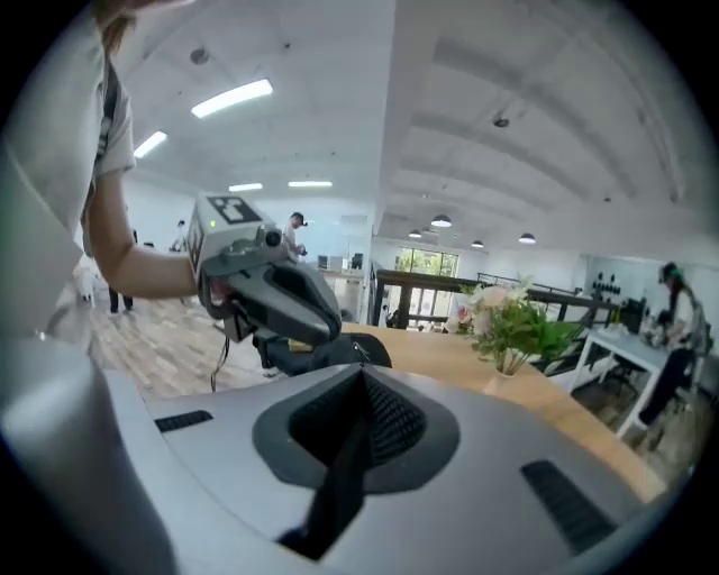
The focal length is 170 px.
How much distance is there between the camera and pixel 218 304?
13.3 cm

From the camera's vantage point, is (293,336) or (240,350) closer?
(293,336)

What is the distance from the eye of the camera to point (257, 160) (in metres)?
3.654

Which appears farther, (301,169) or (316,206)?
(316,206)

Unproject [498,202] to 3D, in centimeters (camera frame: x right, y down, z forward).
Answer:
(409.1, -243.7, 397.9)

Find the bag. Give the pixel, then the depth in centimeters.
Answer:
(327, 354), 25.7 centimeters

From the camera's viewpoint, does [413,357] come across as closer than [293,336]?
No

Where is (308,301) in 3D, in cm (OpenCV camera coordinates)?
(-5.3, 1.7, 16.4)

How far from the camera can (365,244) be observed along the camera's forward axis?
5243 millimetres

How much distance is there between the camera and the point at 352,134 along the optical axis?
9.136 feet

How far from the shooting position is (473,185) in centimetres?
365.3

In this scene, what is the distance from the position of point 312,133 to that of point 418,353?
4253 millimetres

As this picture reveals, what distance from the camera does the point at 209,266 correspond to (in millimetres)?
119

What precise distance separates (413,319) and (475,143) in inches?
145.99

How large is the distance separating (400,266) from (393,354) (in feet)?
18.327

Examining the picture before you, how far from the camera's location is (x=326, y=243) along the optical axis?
5.247 meters

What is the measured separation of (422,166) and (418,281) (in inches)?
156.60

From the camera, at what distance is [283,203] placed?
15.696 ft
